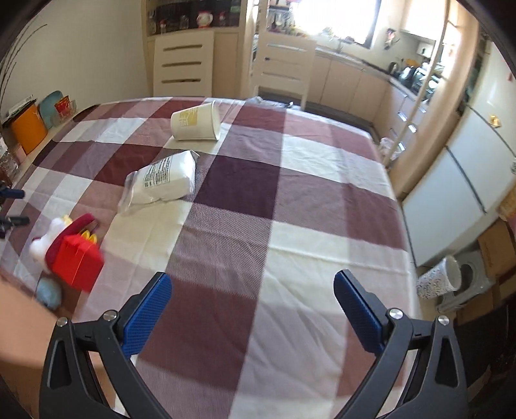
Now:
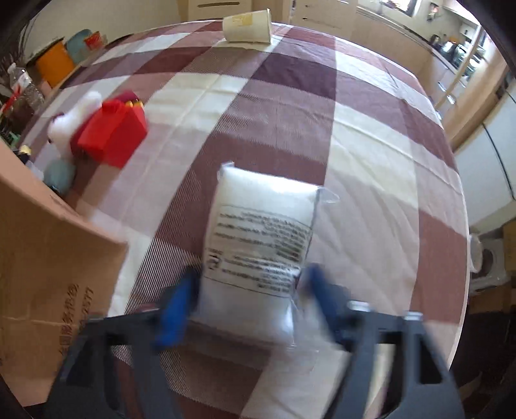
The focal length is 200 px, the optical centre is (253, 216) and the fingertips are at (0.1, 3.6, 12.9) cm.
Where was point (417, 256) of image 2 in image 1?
[343, 355]
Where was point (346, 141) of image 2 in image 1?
[278, 270]
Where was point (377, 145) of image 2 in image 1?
[310, 262]
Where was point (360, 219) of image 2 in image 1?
[285, 339]
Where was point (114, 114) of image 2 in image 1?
[75, 253]
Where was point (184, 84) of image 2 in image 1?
[137, 213]
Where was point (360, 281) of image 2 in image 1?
[287, 382]
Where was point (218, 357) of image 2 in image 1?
out of view
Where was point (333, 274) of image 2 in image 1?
[263, 382]
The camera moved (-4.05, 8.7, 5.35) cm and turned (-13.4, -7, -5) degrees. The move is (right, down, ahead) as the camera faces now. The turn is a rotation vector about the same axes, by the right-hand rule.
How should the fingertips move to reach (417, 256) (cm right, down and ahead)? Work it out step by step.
Match in image 1: (343, 355)
Lens distortion: too large to triangulate
Depth by eye ~ 13.7 cm
Right of the camera ~ 15.4 cm
Down from the camera ~ 3.7 cm
From the fingertips = (right, down, depth) - fingertips = (15.4, 3.7, 13.7) - (0.1, 3.6, 12.9) = (15.3, 0.1, 0.8) cm
Would closing now pinch that exact spot? no
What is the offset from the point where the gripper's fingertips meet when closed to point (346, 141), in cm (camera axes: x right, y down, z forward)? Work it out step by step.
Match in image 1: (278, 270)
Lens distortion: too large to triangulate
Depth by eye ~ 17.5 cm
Right of the camera ~ 9.4 cm
Down from the camera ~ -7.6 cm
From the fingertips = (right, down, depth) - fingertips = (9.4, -7.6, 17.5) - (0.1, 3.6, 12.9) = (9.3, -11.2, 4.6) cm
Would closing now pinch that exact spot? no
